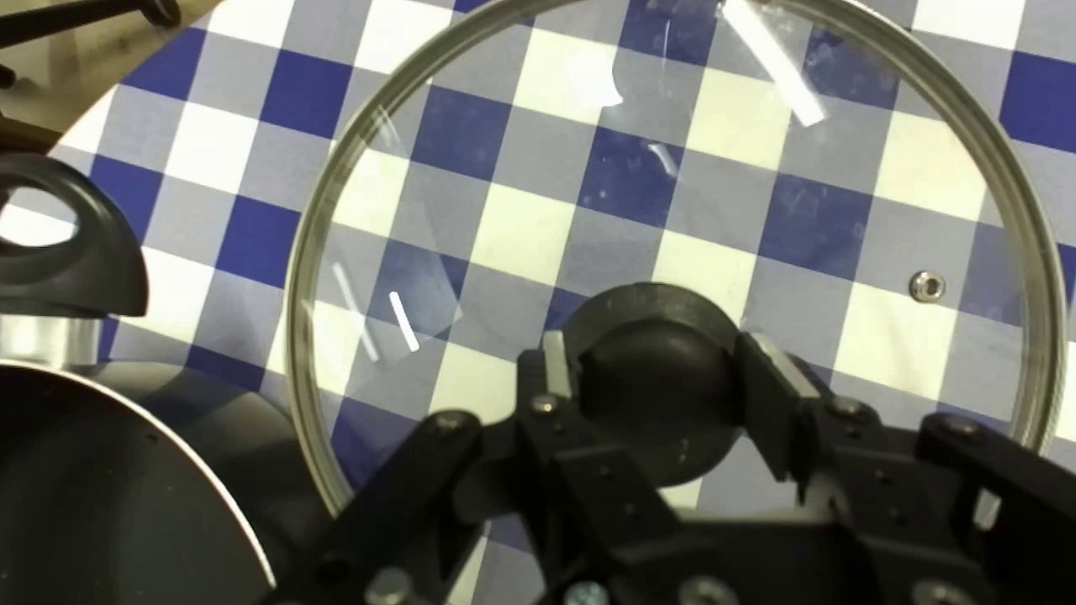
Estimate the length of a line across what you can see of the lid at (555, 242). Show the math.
Actual size ~ 23.0 cm
Endpoints: (291, 266), (1037, 201)
Size in pixels = sqrt((1037 - 291)**2 + (266 - 201)**2) = 749 px
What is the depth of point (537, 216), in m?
0.295
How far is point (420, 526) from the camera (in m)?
0.092
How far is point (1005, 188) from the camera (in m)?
0.179
